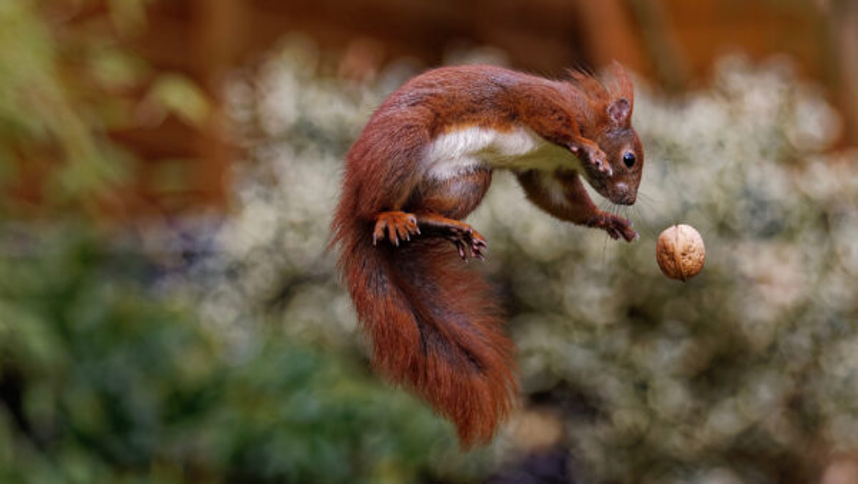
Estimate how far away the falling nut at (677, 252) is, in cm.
488.1
